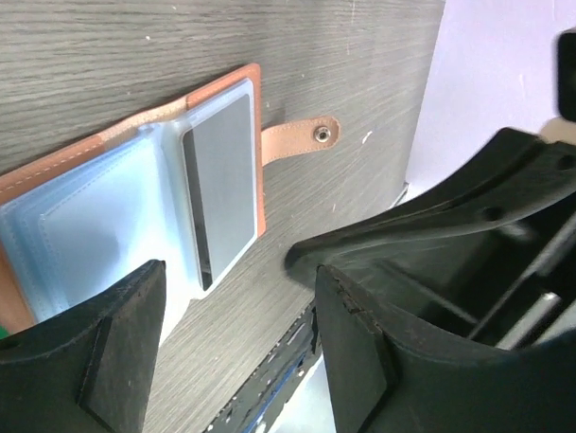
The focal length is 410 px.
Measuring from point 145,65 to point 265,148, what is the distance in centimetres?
10.8

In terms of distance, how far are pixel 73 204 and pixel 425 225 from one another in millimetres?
129

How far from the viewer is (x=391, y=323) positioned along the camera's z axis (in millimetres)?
90

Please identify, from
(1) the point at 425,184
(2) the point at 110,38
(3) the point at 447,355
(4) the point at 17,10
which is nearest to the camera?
(3) the point at 447,355

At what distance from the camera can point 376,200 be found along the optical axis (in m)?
0.57

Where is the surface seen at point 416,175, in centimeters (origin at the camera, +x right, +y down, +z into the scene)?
(22.3, -7.1, 74.3)

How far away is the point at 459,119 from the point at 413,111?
0.304 ft

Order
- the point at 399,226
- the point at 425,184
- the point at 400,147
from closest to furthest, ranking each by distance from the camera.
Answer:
the point at 399,226 < the point at 400,147 < the point at 425,184

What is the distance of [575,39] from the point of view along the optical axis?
187mm

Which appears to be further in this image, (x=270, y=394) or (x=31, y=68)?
(x=270, y=394)

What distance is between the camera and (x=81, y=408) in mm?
69

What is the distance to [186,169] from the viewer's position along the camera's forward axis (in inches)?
6.50

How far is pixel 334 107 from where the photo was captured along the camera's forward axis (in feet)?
1.08

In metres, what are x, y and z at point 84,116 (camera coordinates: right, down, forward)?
(-0.067, -0.033, 0.128)

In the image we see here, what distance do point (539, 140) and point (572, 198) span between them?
0.099ft

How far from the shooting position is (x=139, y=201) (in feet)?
0.48

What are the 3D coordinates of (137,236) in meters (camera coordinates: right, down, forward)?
(-0.057, 0.008, 0.150)

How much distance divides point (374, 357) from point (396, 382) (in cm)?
1.0

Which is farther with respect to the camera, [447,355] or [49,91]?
[49,91]

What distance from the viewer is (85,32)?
0.12 meters

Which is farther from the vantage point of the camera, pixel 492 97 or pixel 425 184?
pixel 425 184

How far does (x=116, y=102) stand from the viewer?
0.14 metres

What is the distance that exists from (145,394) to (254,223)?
13.9 centimetres
